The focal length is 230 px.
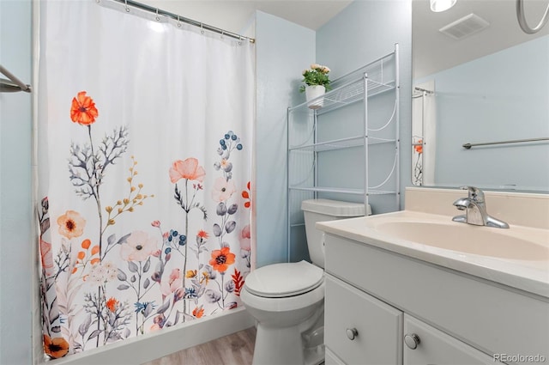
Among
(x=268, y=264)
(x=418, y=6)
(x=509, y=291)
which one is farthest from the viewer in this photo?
(x=268, y=264)

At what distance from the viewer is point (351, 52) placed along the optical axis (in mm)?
1506

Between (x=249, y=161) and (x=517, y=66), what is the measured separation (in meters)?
1.32

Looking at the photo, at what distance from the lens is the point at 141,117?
129 cm

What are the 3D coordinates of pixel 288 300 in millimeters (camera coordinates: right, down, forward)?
(66, 546, 1090)

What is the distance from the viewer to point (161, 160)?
1333 millimetres

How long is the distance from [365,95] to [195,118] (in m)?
0.97

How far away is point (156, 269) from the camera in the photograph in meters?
1.32

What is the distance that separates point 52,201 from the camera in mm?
1106

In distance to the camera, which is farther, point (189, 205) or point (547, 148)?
point (189, 205)

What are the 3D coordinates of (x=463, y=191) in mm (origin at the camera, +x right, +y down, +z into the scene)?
(751, 37, 932)

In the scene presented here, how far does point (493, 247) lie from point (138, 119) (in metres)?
1.62

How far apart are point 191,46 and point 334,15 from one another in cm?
99

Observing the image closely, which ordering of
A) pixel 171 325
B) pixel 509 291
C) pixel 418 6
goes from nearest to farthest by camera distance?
1. pixel 509 291
2. pixel 418 6
3. pixel 171 325

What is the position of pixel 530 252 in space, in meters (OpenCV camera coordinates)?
(0.71, 0.19, 0.65)

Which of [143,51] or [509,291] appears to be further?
[143,51]

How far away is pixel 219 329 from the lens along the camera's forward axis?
1468mm

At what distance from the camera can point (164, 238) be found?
1342 millimetres

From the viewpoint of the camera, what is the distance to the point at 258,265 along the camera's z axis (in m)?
1.59

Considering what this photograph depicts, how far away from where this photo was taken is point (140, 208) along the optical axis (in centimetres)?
128

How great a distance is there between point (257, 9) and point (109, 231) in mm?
1630

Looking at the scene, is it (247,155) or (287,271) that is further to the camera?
(247,155)

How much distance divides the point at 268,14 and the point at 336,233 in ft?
5.20
